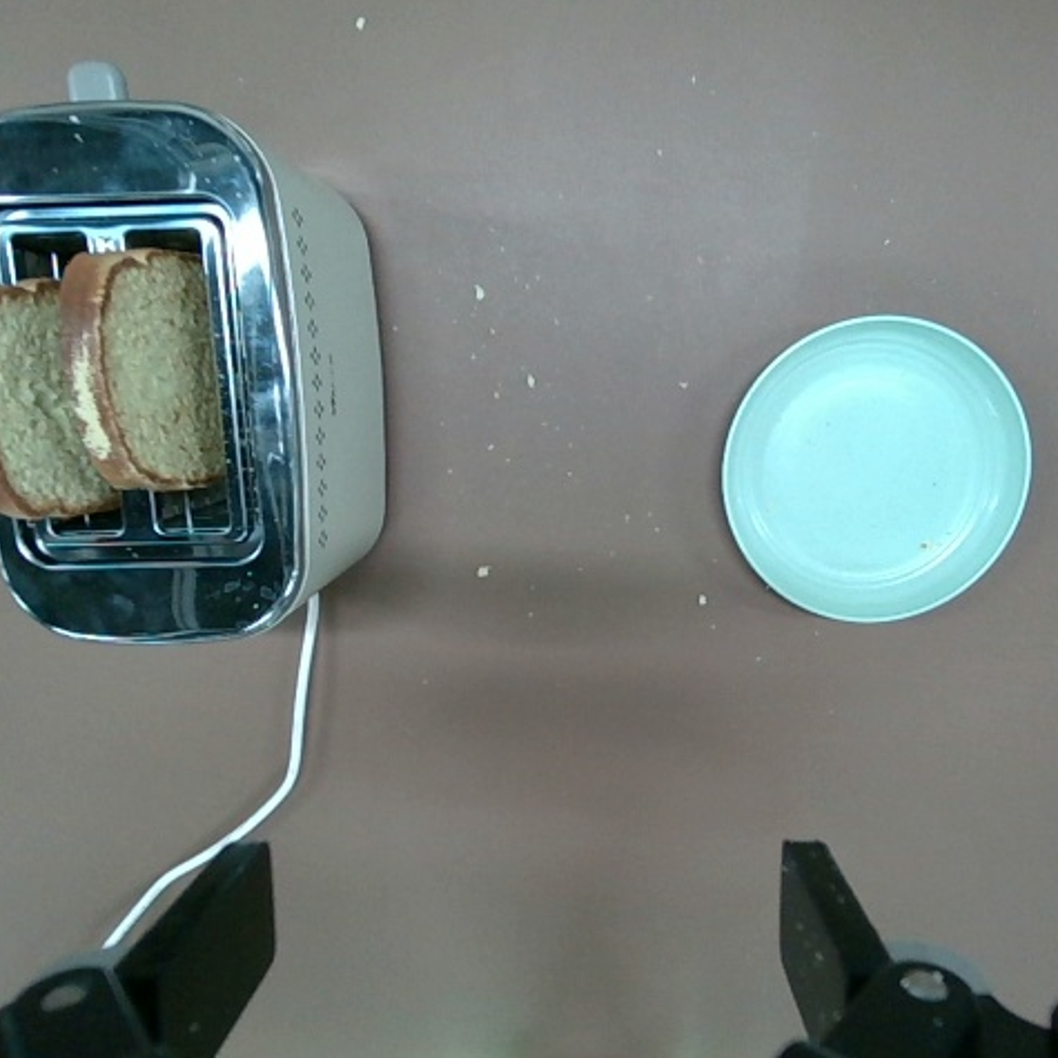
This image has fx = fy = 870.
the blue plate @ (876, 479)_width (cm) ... 19.7
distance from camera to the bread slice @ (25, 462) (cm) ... 36.8
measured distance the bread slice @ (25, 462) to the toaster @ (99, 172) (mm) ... 130
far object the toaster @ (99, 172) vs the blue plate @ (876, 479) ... blue plate
